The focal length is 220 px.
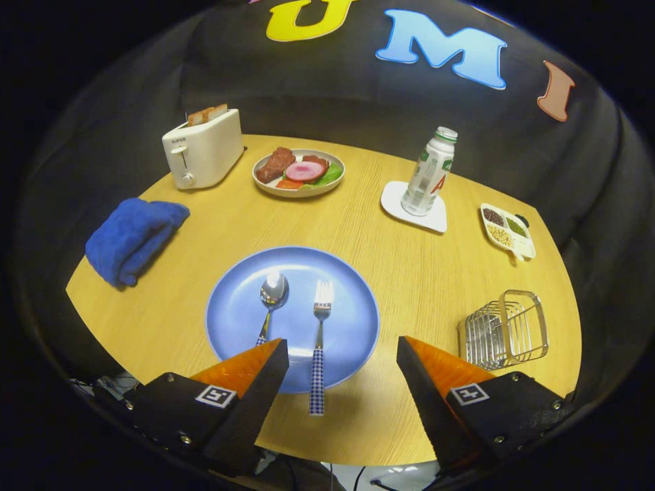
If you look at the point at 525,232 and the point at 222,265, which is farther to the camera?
the point at 525,232

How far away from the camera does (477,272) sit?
32.4 cm

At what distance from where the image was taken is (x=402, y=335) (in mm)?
243

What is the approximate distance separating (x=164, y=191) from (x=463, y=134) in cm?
82.9

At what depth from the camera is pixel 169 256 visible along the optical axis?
1.006ft

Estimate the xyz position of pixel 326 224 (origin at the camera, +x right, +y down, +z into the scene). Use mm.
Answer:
(-2, -42, 379)

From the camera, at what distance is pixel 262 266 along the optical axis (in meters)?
0.289

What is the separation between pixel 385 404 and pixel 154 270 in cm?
39.3

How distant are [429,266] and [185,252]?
394mm

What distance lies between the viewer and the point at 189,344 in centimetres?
20.9

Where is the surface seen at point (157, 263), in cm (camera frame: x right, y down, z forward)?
(-28.8, 3.0, 29.5)

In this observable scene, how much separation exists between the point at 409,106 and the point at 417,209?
14.77 inches

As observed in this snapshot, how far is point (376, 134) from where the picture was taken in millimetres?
579

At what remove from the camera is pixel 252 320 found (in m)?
0.238

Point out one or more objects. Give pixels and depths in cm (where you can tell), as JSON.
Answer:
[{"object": "light wooden table", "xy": [422, 286], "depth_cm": 29.8}, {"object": "white coaster", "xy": [415, 218], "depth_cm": 40.0}, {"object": "white toaster", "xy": [202, 149], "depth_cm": 35.7}, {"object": "blue plate", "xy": [231, 320], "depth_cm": 23.1}, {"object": "folded blue cloth", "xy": [132, 239]}, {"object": "fork", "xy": [319, 344], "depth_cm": 22.2}]

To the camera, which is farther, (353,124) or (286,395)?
(353,124)

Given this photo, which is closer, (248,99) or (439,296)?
(439,296)

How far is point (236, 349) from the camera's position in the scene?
8.07 inches
